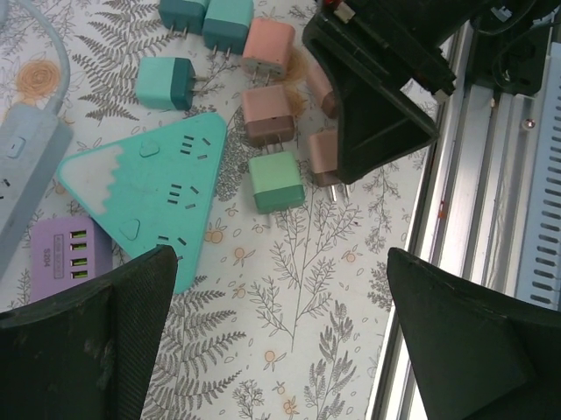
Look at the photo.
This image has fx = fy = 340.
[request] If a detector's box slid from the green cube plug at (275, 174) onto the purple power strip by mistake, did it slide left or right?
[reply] left
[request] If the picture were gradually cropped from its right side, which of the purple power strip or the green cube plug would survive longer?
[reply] the purple power strip
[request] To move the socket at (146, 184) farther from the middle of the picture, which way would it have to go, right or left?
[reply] left
